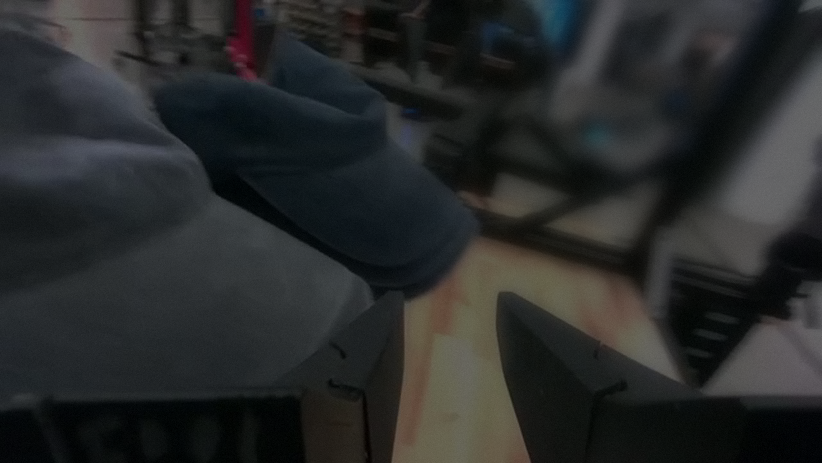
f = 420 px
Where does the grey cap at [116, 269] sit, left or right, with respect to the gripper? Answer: Left!
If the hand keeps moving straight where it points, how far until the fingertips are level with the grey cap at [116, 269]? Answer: Approximately 0.040 m.
